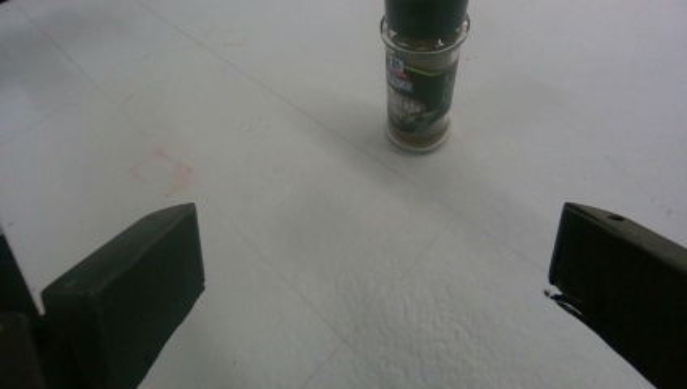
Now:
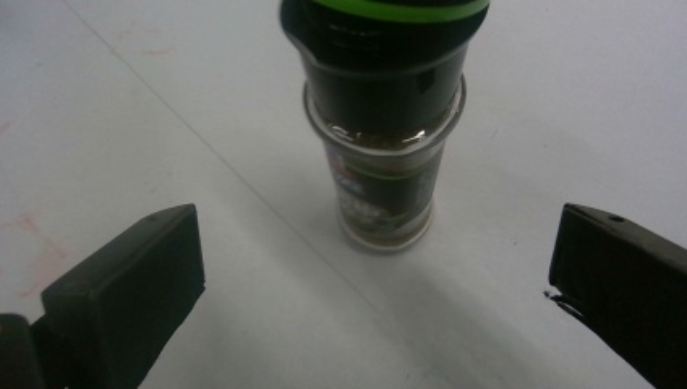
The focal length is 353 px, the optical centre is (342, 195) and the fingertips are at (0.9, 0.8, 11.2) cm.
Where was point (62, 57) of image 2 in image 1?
[163, 51]
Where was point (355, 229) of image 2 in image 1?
[400, 134]
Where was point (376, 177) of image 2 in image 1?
[421, 74]
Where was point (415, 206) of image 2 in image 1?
[442, 105]
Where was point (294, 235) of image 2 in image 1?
[355, 149]
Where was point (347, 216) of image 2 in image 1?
[396, 122]
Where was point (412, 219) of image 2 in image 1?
[439, 118]
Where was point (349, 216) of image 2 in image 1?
[397, 121]
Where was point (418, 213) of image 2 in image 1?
[443, 113]
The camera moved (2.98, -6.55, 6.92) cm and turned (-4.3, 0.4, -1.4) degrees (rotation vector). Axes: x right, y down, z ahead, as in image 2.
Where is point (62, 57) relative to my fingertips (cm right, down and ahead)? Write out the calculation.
In image 1: (163, 51)
Lens distortion: small
With the camera's turn undone = (163, 51) rotated by (4.3, -0.4, 1.4) degrees = (158, 14)
Parallax in x = 158 − 62 = 96 px
Pixels from centre = 158 − 342 = -184 px
Depth = (focal length × move right − pixels from centre × move ahead) ÷ parallax = (353 × 2.98 − (-184) × 6.92) ÷ 96 = (1051.94 − (-1273.28)) ÷ 96 = 2325.22 ÷ 96 = 24.2 cm
Right of the camera ≈ -19.4 cm
Down from the camera ≈ -9.6 cm
Offset = (right, down, depth) − fingertips = (-19.4, -9.6, 24.2) − (0.9, 0.8, 11.2) = (-20.3, -10.4, 13.0) cm
Between the fingers? no
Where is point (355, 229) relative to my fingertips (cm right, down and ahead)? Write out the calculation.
In image 1: (400, 134)
Lens distortion: small
With the camera's turn undone = (400, 134) rotated by (4.3, -0.4, 1.4) degrees = (400, 108)
Parallax in y = 108 − 229 = -121 px
Pixels from centre = 108 − 195 = -87 px
Depth = (focal length × move down − pixels from centre × move ahead) ÷ parallax = (353 × (-6.55) − (-87) × 6.92) ÷ (-121) = (-2312.15 − (-602.04)) ÷ (-121) = -1710.11 ÷ (-121) = 14.1 cm
Right of the camera = (x − centre x) × depth ÷ focal length = (355 − 342) × 14.1 ÷ 353 = 0.5 cm
Down from the camera = (y − centre y) × depth ÷ focal length = (229 − 195) × 14.1 ÷ 353 = 1.4 cm
Offset = (right, down, depth) − fingertips = (0.5, 1.4, 14.1) − (0.9, 0.8, 11.2) = (-0.4, 0.6, 2.9) cm
Between the fingers? no
